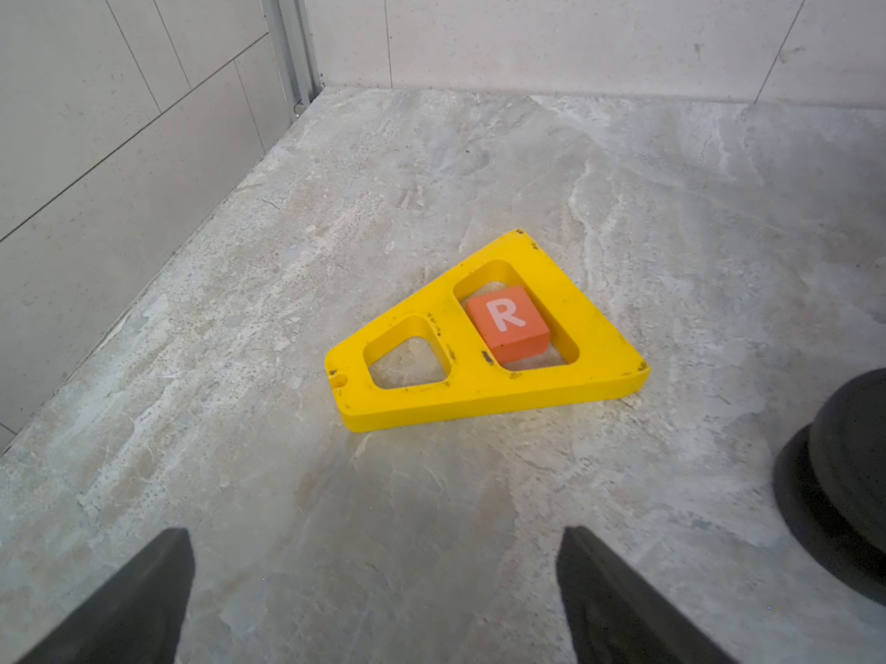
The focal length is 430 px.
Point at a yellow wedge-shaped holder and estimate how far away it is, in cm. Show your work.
Position in the image: (488, 384)
Endpoints: (337, 345), (599, 310)
Apparent span = √((599 - 337)² + (345 - 310)²) = 264 px
True span ≈ 12.0 cm
Depth = focal length × true span / apparent span = 430 × 12.0 / 264 = 19.5 cm
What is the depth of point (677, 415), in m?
0.174
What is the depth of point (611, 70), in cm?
36.0
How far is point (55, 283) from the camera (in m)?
0.262
